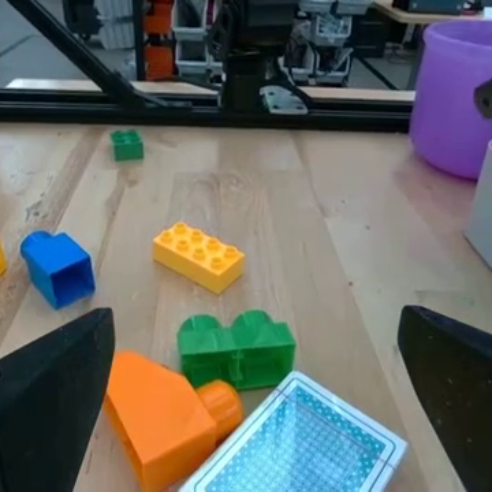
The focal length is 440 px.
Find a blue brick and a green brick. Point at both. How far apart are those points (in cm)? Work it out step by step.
Blue brick: at (56, 258), depth ≈ 29.3 cm
Green brick: at (242, 354), depth ≈ 24.0 cm
Difference in the image plane ≈ 13.0 cm
Depth difference = 29.3 - 24.0 = 5.3 cm
Distance = √(difference in the image plane² + depth difference²) = √(13.0² + 5.3²) = 14.0 cm
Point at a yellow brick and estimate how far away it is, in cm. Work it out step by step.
Location: (202, 258)
Opposite edges: (158, 236), (239, 277)
Size in pixels = √((239 - 158)² + (277 - 236)²) = 91 px
Physical size ≈ 6.7 cm
Distance from the camera = focal length · physical size / size in pixels = 440 · 6.7 / 91 = 32.4 cm
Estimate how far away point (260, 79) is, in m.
0.546
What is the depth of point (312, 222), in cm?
39.8
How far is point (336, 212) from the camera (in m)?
0.413
